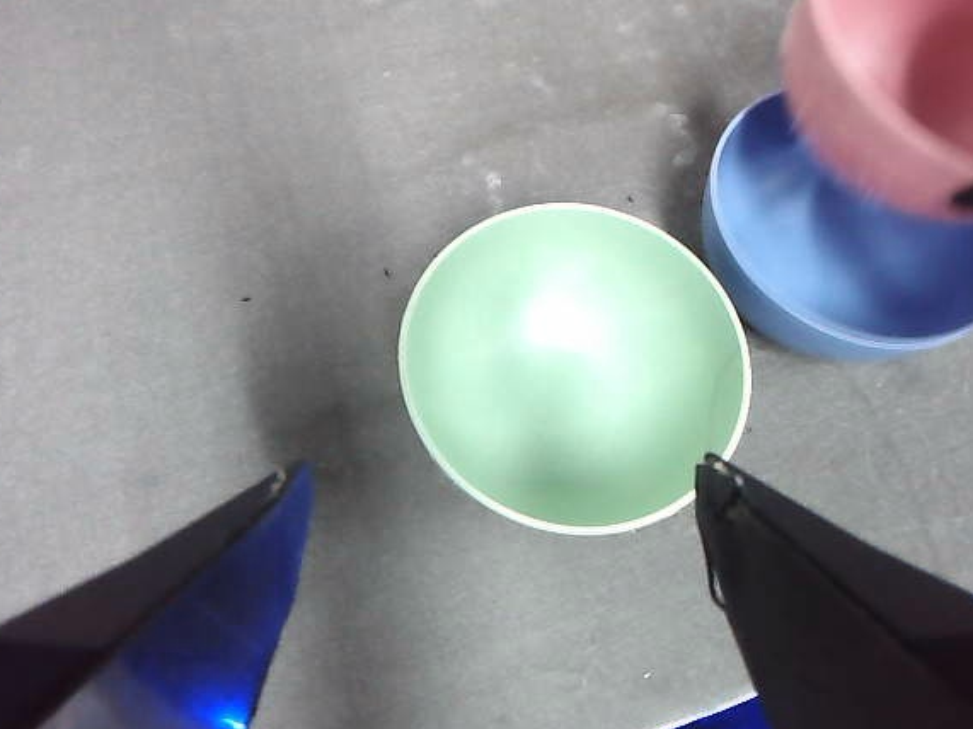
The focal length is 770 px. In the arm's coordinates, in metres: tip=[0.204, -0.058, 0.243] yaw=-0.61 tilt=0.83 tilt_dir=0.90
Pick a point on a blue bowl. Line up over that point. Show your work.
Blue bowl: at (839, 275)
Going straight down, the gripper lands at: (474, 628)
Error right in the image ≈ 0.196 m
Error up in the image ≈ 0.177 m
Image right, in the arm's axes = (cos(yaw), sin(yaw)) = (cos(-0.61), sin(-0.61)) = (0.820, -0.573)
Image up, in the arm's axes = (-sin(yaw), cos(yaw)) = (0.573, 0.820)
Move = error right × image right + error up × image up = 0.196 × (0.820, -0.573) + 0.177 × (0.573, 0.820) = (0.262, 0.033) m
New position = tip + move = (0.204, -0.058) + (0.262, 0.033) = (0.466, -0.025) m
Distance to move = √(0.262² + 0.033²) = 0.264 m
Lined up already (within 0.02 m)? 0.264 ≥ 0.02, so no
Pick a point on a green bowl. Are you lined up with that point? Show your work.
Green bowl: at (573, 358)
Going straight down, the gripper lands at: (474, 628)
Error right in the image ≈ 0.048 m
Error up in the image ≈ 0.126 m
Image right, in the arm's axes = (cos(yaw), sin(yaw)) = (cos(-0.61), sin(-0.61)) = (0.820, -0.573)
Image up, in the arm's axes = (-sin(yaw), cos(yaw)) = (0.573, 0.820)
Move = error right × image right + error up × image up = 0.048 × (0.820, -0.573) + 0.126 × (0.573, 0.820) = (0.112, 0.076) m
New position = tip + move = (0.204, -0.058) + (0.112, 0.076) = (0.316, 0.018) m
Distance to move = √(0.112² + 0.076²) = 0.135 m
Lined up (within 0.02 m)? 0.135 ≥ 0.02, so no
